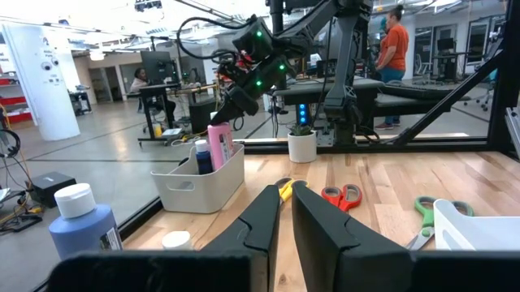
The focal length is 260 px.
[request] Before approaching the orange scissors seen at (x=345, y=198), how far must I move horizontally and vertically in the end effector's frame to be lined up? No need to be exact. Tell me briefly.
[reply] Go 14 centimeters right and 19 centimeters down.
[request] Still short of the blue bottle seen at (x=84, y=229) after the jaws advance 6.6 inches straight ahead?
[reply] Nope.
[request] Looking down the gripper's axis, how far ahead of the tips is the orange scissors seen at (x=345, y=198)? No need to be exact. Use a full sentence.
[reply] The orange scissors seen at (x=345, y=198) lies ahead of the gripper tips, along the gripper axis, by 33 centimeters.
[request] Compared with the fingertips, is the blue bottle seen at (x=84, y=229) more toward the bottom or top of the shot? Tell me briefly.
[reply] The blue bottle seen at (x=84, y=229) is closer to the bottom edge than the fingertips.
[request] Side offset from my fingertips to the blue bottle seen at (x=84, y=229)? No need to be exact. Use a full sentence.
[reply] Measured left/right from the fingertips, the blue bottle seen at (x=84, y=229) sits 16 centimeters left.
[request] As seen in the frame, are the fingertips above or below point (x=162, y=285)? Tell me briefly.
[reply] The fingertips appear above point (x=162, y=285) in the frame.
